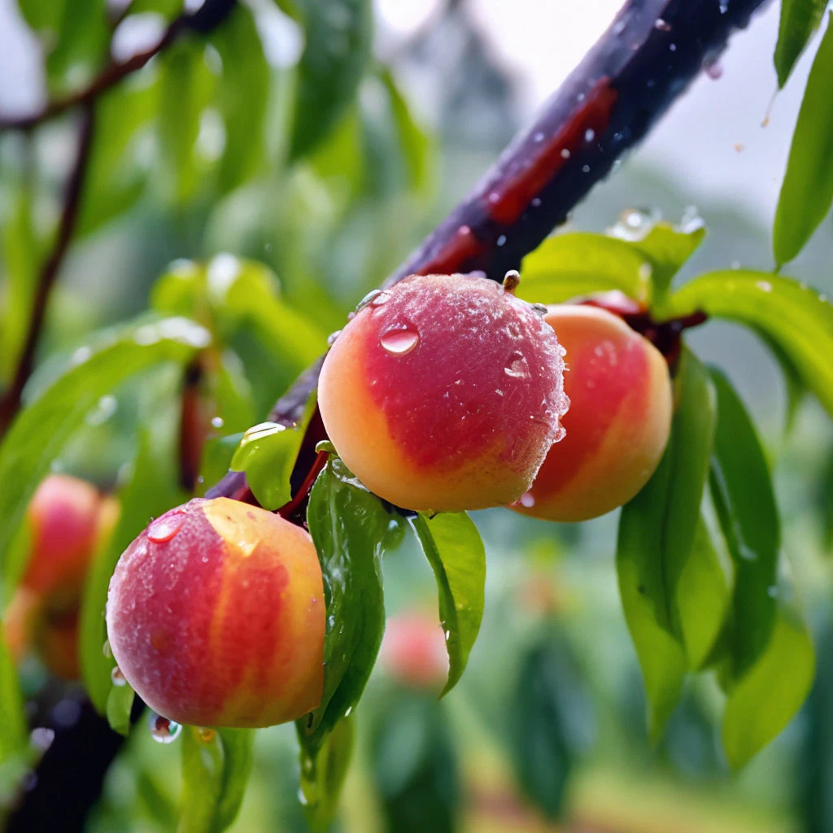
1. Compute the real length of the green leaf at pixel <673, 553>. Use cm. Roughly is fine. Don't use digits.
twelve centimetres
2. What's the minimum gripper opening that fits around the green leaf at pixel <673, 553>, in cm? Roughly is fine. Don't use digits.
three centimetres
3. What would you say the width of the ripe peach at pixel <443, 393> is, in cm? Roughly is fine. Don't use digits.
six centimetres
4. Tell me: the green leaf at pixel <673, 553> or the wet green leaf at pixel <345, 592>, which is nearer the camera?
the wet green leaf
